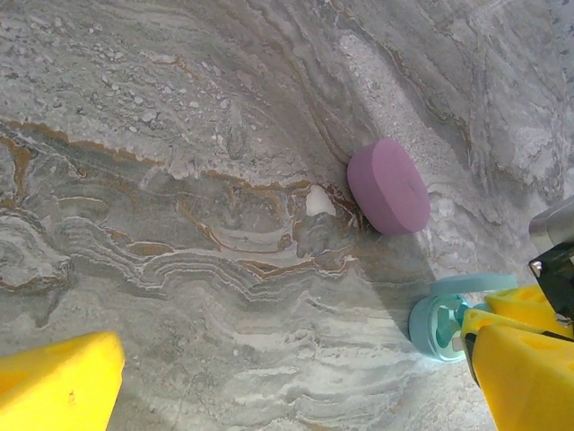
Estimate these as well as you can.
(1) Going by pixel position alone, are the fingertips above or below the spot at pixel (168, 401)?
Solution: above
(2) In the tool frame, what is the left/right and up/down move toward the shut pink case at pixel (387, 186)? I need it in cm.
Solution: 5.1 centimeters right / 0.2 centimeters up
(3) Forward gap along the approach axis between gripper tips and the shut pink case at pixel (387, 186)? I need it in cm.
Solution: about 11.5 centimeters
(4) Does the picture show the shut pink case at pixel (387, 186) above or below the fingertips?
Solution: above
